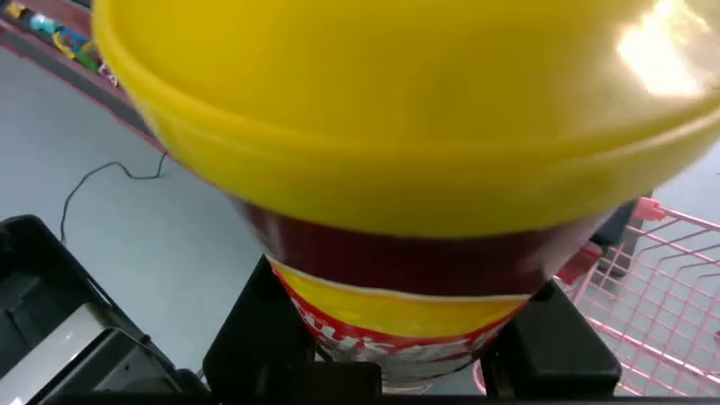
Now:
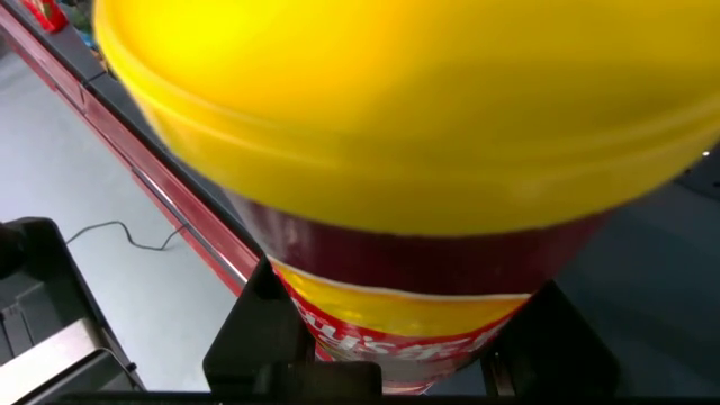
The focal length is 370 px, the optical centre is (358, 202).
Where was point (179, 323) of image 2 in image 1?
[185, 231]
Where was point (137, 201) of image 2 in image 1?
[126, 141]
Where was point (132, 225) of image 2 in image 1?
[126, 161]
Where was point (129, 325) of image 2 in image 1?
[145, 242]
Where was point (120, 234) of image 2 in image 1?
[118, 172]
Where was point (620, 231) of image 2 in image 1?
out of view
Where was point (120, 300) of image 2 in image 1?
[132, 225]
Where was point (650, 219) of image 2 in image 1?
out of view
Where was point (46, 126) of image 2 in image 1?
[26, 94]
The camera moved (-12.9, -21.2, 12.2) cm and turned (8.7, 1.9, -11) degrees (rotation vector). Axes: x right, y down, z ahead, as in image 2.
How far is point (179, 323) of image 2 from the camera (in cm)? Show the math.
In image 1: (185, 231)
Lens distortion: small
Without the rotation = (185, 231) rotated by (-8.7, -1.9, 11) degrees = (159, 253)
Parallax in y = 253 - 323 = -70 px
Pixels from centre = 253 - 202 = 51 px
Depth = (focal length * move down - pixels from centre * move ahead) / parallax = (370 * (-21.2) - 51 * 12.2) / (-70) = (-7844 - 622.2) / (-70) = -8466.2 / (-70) = 120.9 cm
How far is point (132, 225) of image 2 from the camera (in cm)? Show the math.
In image 1: (126, 161)
Lens distortion: small
Without the rotation = (126, 161) rotated by (-8.7, -1.9, 11) degrees = (119, 172)
Parallax in y = 172 - 225 = -53 px
Pixels from centre = 172 - 202 = -30 px
Depth = (focal length * move down - pixels from centre * move ahead) / parallax = (370 * (-21.2) - (-30) * 12.2) / (-53) = (-7844 - (-366)) / (-53) = -7478 / (-53) = 141.1 cm
